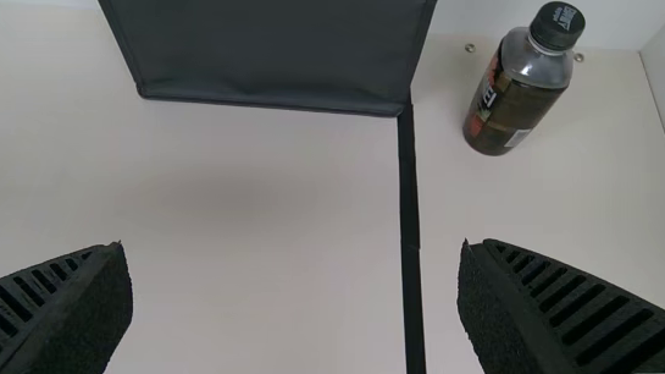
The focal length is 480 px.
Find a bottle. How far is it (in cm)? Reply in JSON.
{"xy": [521, 84], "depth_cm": 43.1}
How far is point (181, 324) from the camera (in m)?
0.427
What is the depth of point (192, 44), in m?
0.466
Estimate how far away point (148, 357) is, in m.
0.413
